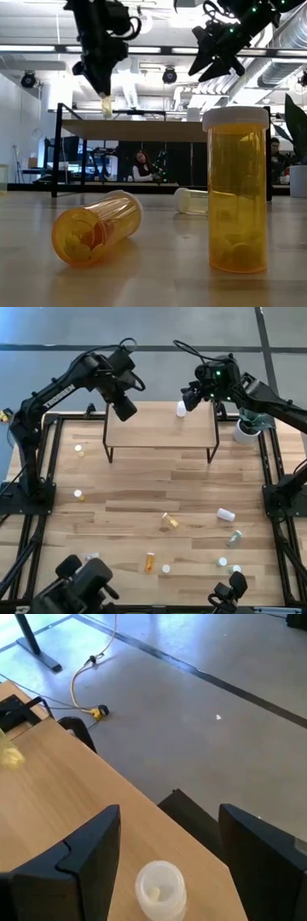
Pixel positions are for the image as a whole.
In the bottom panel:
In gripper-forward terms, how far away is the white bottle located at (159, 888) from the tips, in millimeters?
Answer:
40 millimeters more.
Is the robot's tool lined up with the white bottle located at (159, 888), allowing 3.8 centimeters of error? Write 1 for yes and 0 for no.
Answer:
0
